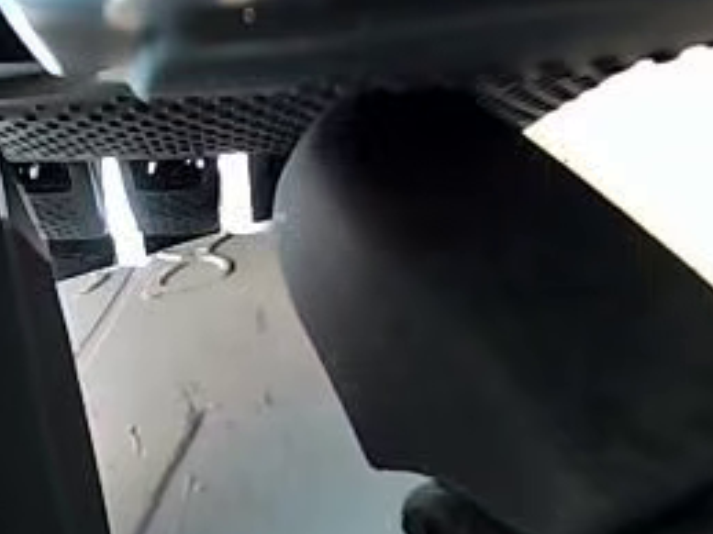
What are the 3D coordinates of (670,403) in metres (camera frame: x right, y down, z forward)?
(0.020, 0.009, 0.056)

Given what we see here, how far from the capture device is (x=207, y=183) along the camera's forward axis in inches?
4.16

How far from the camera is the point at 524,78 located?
2.67 inches

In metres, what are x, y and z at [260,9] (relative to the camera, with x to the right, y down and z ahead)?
(-0.006, -0.015, 0.050)

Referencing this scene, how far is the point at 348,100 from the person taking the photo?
7.3 centimetres

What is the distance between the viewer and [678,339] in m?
0.057

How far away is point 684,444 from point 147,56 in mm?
41

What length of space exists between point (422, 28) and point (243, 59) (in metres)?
0.011

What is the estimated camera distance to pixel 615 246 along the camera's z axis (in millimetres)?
61

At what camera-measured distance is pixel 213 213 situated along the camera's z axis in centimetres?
10.9

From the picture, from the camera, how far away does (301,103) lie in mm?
75

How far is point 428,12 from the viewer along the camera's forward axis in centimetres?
5.3

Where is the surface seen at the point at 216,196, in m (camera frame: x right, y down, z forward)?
(-0.018, -0.009, 0.107)

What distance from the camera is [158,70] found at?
54 millimetres
